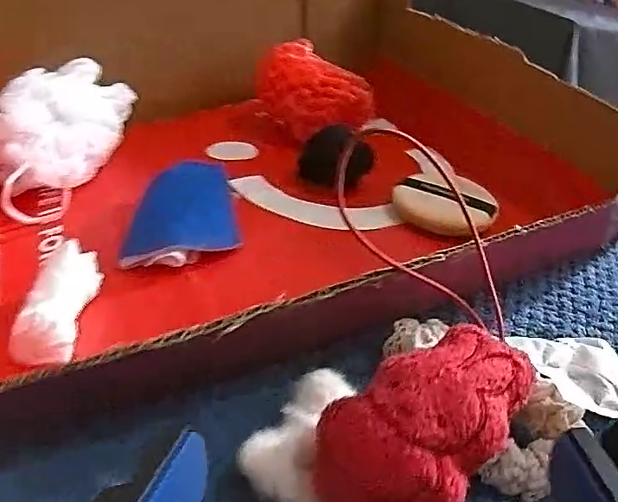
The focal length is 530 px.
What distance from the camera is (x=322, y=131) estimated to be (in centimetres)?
28.5

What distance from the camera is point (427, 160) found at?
33.0cm

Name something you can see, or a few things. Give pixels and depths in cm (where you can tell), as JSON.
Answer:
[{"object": "blue cloth", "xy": [181, 218], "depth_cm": 23.9}, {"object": "red plush toy", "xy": [423, 434], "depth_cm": 12.5}, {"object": "cardboard box", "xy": [553, 252], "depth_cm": 22.4}, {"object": "white puff", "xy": [52, 123], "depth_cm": 27.5}, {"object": "black pompom", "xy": [333, 153]}, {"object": "round powder puff", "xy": [445, 209], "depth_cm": 25.7}]

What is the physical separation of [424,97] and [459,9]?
34.73 inches

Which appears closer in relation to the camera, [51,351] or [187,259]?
[51,351]

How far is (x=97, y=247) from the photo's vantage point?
24.7cm

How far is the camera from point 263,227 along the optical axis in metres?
0.259

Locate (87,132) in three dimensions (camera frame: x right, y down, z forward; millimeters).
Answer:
(-130, -70, 288)

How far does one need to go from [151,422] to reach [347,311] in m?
0.076

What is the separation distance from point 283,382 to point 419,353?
57 mm

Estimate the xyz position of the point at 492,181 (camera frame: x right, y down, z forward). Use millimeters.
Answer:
(108, -43, 305)

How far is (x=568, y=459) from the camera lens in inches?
3.56

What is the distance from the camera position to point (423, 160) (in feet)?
1.084

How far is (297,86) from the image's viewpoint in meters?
0.324

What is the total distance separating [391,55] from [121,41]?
209mm

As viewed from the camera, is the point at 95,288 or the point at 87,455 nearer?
the point at 87,455

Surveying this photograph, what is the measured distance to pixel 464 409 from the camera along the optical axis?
129 millimetres

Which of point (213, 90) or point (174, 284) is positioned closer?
point (174, 284)
